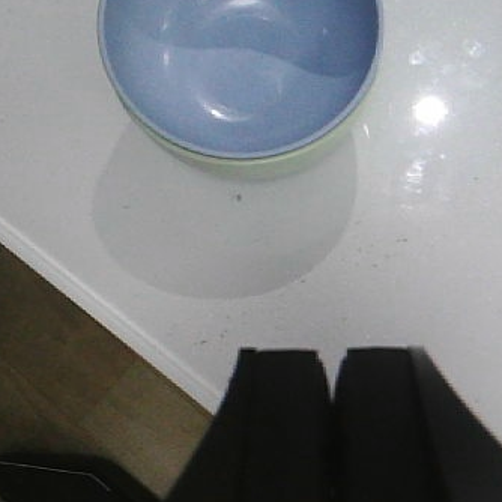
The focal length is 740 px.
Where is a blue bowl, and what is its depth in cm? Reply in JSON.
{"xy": [241, 5], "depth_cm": 41.4}
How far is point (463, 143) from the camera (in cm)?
41.2
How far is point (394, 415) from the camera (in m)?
0.101
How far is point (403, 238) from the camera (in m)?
0.388
